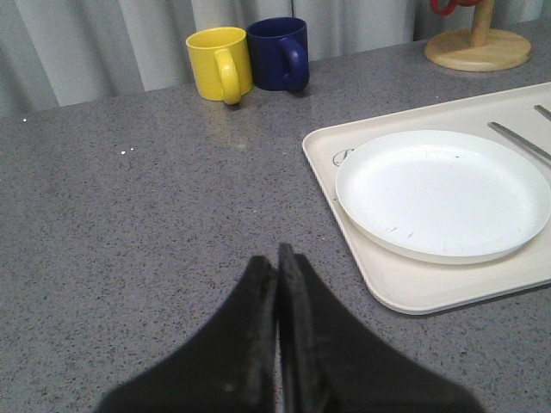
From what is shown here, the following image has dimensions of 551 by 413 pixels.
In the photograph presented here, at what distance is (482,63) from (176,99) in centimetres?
45.1

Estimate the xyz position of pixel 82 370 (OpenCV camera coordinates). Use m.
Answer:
(-0.140, 0.132, 0.306)

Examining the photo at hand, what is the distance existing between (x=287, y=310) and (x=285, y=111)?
1.639 feet

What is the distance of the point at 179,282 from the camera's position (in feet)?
1.181

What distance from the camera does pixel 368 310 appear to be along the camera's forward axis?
1.046 feet

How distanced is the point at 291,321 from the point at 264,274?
0.017m

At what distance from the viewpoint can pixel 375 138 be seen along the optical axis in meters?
0.502

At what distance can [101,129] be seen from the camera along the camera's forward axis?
0.598 meters

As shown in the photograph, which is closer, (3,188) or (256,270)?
(256,270)

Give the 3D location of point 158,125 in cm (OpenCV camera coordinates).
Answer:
(-16.4, -8.7, 59.1)

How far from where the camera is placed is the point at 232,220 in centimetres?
41.5

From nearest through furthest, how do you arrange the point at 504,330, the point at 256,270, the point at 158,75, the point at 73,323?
the point at 256,270 < the point at 504,330 < the point at 73,323 < the point at 158,75

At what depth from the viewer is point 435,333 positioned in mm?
299

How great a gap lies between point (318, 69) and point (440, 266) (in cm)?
43.0

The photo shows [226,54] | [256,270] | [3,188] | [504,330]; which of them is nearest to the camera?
[256,270]

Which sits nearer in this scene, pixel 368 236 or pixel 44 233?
pixel 368 236

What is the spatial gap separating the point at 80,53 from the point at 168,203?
1.139 feet

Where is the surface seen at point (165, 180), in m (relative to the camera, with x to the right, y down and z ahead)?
(-0.126, -0.008, 0.483)

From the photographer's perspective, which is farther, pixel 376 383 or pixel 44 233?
pixel 44 233

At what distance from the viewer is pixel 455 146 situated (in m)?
0.459

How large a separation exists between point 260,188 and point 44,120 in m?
0.399

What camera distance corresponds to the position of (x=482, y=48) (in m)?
0.643

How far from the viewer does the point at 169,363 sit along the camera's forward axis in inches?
2.62
